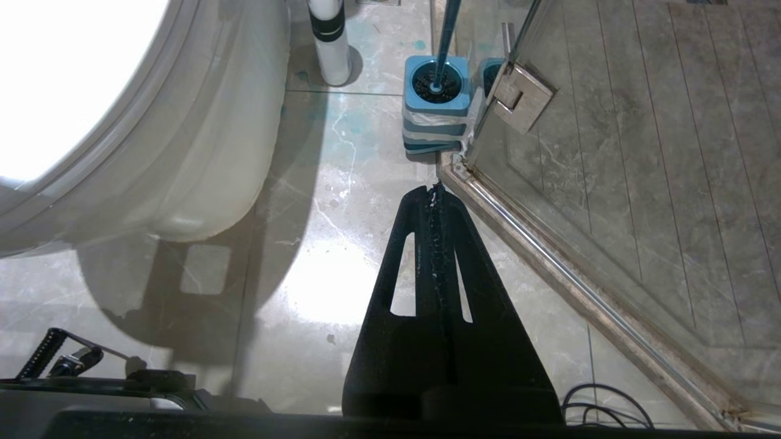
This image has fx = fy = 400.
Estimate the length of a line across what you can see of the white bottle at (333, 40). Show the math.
Actual span ≈ 5.3 cm
Edge pixels: (316, 43), (346, 39)
Span in the image = √((346 − 316)² + (43 − 39)²) = 30 px
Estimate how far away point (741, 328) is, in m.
0.456
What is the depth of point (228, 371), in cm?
62.2
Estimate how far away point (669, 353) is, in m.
0.577
